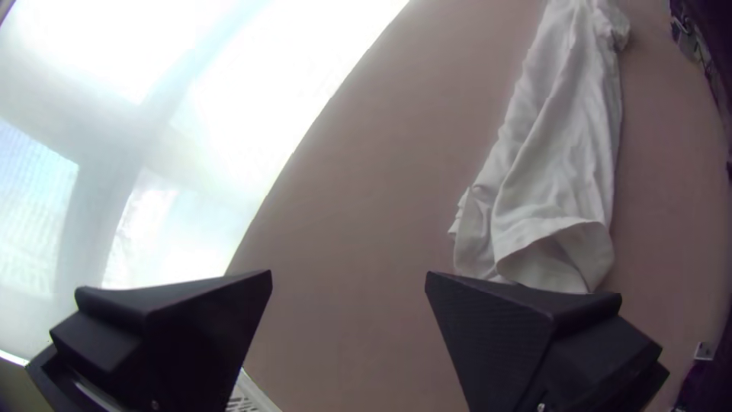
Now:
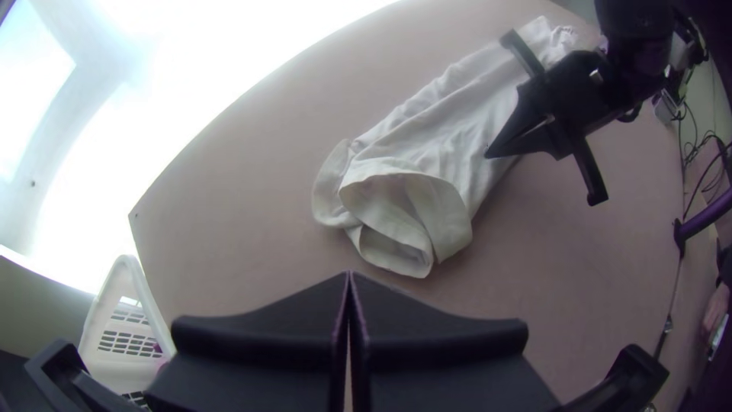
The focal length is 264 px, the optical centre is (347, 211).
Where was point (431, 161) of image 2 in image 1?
[566, 194]
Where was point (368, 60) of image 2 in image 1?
[433, 75]
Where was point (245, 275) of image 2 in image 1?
[392, 365]
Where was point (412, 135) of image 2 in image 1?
[531, 164]
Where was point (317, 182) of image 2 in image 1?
[457, 251]
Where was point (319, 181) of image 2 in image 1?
[459, 249]
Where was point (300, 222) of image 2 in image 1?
hidden
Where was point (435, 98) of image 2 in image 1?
[533, 110]
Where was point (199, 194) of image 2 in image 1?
[296, 282]
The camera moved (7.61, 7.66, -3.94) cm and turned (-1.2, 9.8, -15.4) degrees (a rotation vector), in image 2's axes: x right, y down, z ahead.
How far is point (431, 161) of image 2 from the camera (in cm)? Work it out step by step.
Same point in image 1: (566, 194)
Lens distortion: too large to triangulate
Depth by eye ≈ 24.1 cm
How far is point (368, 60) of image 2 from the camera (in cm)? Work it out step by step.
Same point in image 1: (433, 75)
Lens distortion: too large to triangulate
Depth by eye ≈ 36.9 cm
